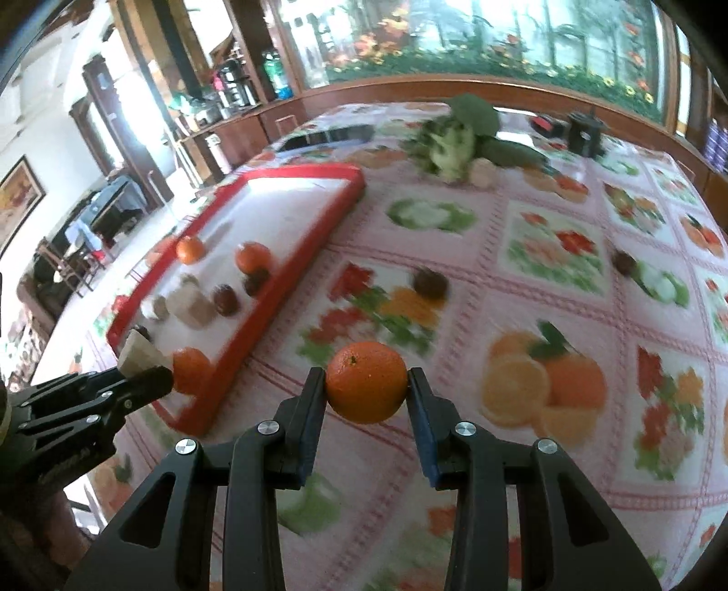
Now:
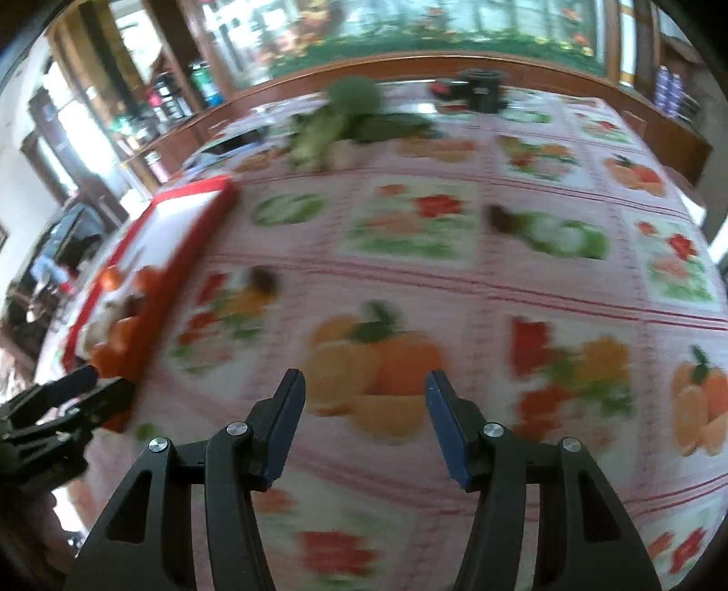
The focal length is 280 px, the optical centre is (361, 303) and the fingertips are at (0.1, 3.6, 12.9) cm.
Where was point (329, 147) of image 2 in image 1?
[468, 163]
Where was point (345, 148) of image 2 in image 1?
[485, 167]
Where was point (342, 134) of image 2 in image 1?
[474, 152]
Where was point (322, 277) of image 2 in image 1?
[492, 291]
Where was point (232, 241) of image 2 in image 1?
[369, 236]
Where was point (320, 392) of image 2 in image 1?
[507, 404]
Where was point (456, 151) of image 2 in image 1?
[573, 191]
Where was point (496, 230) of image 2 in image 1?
[619, 273]
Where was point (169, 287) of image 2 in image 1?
[294, 271]
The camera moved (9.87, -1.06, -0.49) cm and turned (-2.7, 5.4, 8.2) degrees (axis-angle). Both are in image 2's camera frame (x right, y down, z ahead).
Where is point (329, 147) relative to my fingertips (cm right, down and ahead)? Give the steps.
Same point in image 1: (468, 163)
Lens distortion: too large to triangulate
Depth ≈ 25.7 cm
Right of the camera ≈ -3.3 cm
Down from the camera ≈ -16.1 cm
Offset = (right, down, depth) − fingertips = (-3.3, -16.1, 25.7) − (0.1, 3.6, 12.9) = (-3.4, -19.7, 12.8) cm
Between the fingers? no
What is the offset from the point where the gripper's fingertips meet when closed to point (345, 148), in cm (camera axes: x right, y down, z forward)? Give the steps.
Same point in image 1: (485, 167)
Lens distortion: too large to triangulate
Depth ≈ 24.4 cm
Right of the camera ≈ -1.6 cm
Down from the camera ≈ -15.1 cm
Offset = (right, down, depth) − fingertips = (-1.6, -15.1, 24.4) − (0.1, 3.6, 12.9) = (-1.7, -18.7, 11.5) cm
Between the fingers? no
